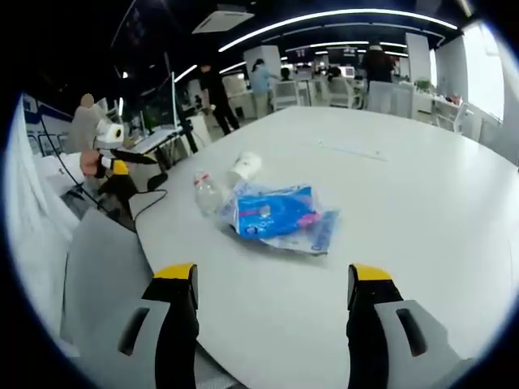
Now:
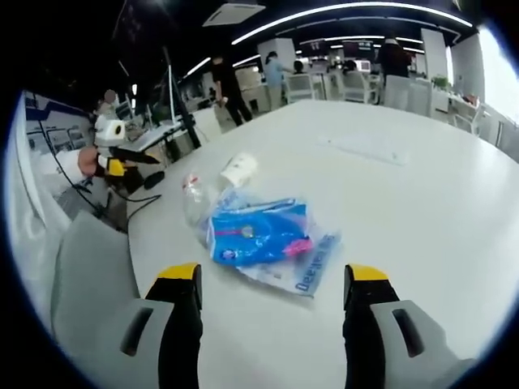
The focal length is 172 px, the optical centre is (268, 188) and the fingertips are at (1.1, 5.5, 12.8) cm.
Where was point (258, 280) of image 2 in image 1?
[279, 247]
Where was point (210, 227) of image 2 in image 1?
[235, 208]
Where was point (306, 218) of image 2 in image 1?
[312, 198]
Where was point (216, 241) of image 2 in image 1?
[240, 220]
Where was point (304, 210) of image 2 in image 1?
[310, 191]
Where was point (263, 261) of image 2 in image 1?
[281, 233]
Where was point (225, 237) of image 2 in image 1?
[247, 216]
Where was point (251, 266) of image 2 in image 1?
[271, 237]
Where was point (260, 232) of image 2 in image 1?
[276, 210]
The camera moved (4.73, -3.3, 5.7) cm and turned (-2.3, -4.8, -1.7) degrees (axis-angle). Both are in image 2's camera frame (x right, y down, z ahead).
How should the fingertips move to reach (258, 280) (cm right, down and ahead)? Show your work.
Match in image 1: (279, 247)
Lens distortion: too large to triangulate
Estimated depth ≈ 20.9 cm
Right of the camera ≈ -1.5 cm
Down from the camera ≈ 12.5 cm
From the fingertips = (right, down, depth) - fingertips = (-1.5, 12.5, 20.9) - (1.1, 5.5, 12.8) = (-2.6, 7.0, 8.1) cm
If I closed now, would that point be between the fingertips? no
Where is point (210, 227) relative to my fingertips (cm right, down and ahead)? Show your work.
Match in image 1: (235, 208)
Lens distortion: too large to triangulate
Estimated depth ≈ 22.2 cm
Right of the camera ≈ -8.0 cm
Down from the camera ≈ 5.3 cm
From the fingertips = (right, down, depth) - fingertips = (-8.0, 5.3, 22.2) - (1.1, 5.5, 12.8) = (-9.1, -0.2, 9.4) cm
If I closed now, would that point be between the fingertips? no
